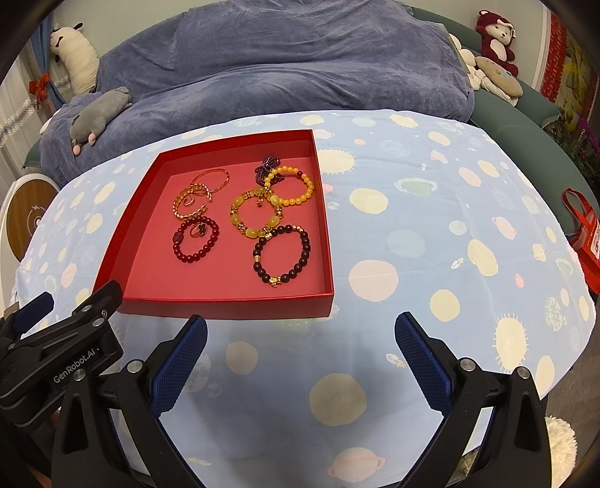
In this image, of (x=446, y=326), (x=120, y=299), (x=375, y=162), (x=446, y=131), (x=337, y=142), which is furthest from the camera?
(x=446, y=131)

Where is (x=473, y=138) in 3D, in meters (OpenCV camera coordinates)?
(0.399, -0.265, 0.381)

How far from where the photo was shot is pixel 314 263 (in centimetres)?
22.9

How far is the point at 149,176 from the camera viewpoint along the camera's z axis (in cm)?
27.4

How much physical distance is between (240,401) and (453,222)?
30.9cm

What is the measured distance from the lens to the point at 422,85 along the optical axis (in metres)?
0.73

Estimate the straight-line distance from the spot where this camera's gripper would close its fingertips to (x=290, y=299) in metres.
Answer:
0.04

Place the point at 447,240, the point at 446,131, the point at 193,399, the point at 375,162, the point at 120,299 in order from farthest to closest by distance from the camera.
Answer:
the point at 446,131, the point at 375,162, the point at 447,240, the point at 193,399, the point at 120,299

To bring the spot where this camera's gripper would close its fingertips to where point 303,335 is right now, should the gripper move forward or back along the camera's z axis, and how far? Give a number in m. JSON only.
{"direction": "forward", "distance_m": 0.063}

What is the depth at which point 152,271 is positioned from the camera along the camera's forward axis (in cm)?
23.4

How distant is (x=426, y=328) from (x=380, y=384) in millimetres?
67

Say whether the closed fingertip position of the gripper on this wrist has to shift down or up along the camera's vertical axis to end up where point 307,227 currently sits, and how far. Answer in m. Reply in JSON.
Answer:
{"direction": "up", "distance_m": 0.065}

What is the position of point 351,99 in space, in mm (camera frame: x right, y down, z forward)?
(194, -596, 746)

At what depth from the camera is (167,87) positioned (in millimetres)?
910

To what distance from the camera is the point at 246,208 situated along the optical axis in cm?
27.6

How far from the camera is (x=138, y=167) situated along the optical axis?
1.221 feet

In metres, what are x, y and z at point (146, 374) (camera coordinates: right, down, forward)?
(-0.053, 0.042, 0.059)

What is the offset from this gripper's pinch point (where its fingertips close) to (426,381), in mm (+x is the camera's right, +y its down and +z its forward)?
(46, 12, -60)

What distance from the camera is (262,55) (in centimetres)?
84.2

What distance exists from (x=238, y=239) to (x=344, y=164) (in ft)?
0.60

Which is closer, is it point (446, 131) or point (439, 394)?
point (439, 394)

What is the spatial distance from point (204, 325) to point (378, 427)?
15.9 cm

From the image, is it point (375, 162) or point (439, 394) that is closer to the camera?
point (439, 394)

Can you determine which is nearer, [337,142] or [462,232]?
[462,232]

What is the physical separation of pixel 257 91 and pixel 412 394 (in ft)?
3.13

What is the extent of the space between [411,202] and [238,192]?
0.746 feet

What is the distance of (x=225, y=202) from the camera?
28.7 cm
